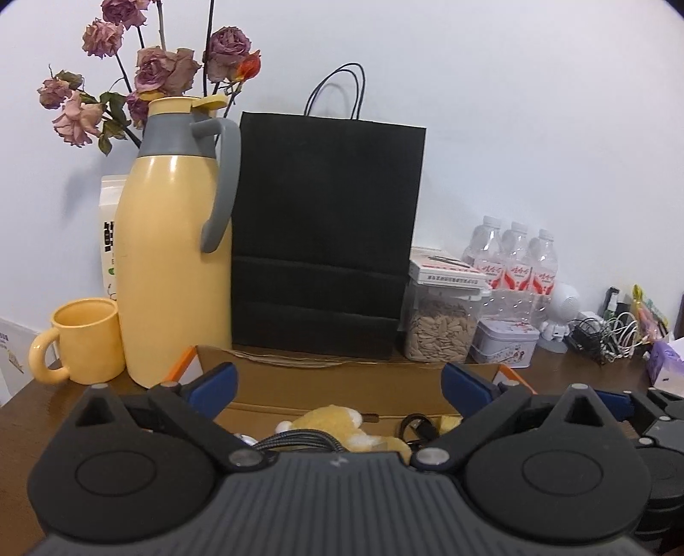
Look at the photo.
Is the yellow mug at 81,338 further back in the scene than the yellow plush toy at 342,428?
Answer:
yes
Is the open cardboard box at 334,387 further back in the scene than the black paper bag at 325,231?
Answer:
no
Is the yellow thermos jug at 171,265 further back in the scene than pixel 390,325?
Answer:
no
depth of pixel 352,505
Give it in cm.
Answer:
Roughly 4.6 cm from the viewpoint.
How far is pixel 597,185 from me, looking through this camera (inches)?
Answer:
Maybe 20.0 in.
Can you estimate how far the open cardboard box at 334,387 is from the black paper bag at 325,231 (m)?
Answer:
It's about 0.206 m.
